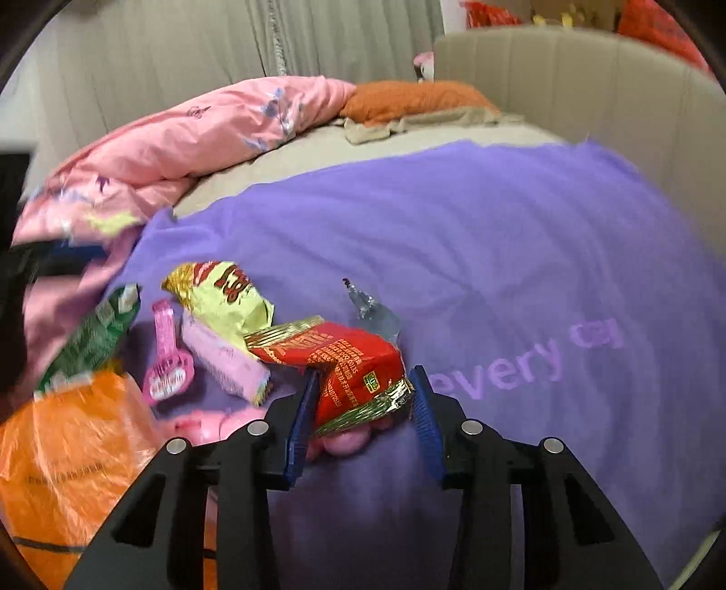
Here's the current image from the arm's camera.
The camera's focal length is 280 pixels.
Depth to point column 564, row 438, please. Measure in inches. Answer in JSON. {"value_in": 4.2}
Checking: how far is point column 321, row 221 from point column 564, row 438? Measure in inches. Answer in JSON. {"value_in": 10.7}
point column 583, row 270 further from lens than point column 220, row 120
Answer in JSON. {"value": false}
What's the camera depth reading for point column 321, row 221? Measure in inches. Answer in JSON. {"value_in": 10.8}
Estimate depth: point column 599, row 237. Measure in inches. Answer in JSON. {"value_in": 8.0}
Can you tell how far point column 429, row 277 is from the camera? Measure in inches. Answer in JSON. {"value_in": 8.0}
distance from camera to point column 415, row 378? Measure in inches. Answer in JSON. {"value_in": 4.4}
